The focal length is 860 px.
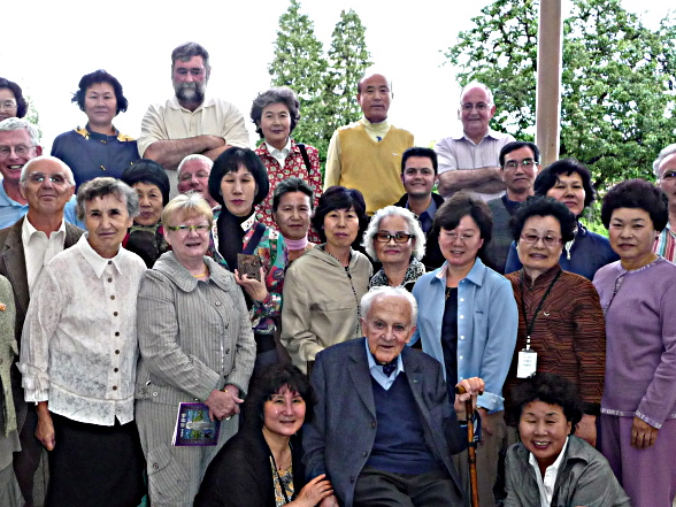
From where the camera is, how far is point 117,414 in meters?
3.79

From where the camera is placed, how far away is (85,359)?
376 cm

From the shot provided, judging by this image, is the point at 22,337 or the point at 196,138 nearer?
the point at 22,337

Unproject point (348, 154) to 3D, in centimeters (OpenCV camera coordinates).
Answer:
(7, -69, 614)

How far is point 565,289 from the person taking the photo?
13.7ft

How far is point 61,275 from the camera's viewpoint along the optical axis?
3.78m

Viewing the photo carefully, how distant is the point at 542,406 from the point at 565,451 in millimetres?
228

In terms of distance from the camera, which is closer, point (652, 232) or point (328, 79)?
point (652, 232)

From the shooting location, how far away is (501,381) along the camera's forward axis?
4091 millimetres

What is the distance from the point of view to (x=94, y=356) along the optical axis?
3.77 metres

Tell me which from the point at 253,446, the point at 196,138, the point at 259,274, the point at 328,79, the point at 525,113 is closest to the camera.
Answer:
the point at 253,446

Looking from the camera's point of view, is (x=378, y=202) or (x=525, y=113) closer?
(x=378, y=202)

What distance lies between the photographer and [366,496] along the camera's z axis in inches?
148

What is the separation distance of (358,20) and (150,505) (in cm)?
4085

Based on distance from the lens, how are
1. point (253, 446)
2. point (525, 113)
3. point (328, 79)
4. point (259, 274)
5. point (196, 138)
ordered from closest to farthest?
point (253, 446) → point (259, 274) → point (196, 138) → point (525, 113) → point (328, 79)

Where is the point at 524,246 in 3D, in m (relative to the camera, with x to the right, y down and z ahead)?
(0.89, -0.03, 4.25)

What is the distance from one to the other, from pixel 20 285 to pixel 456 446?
225cm

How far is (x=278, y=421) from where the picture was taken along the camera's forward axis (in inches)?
146

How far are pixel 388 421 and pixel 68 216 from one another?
2162 millimetres

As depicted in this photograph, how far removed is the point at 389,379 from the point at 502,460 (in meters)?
0.68

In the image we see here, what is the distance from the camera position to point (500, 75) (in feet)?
85.3

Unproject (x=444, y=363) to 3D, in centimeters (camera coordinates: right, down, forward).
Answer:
(51, 54, 420)

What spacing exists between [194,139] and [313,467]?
265 cm
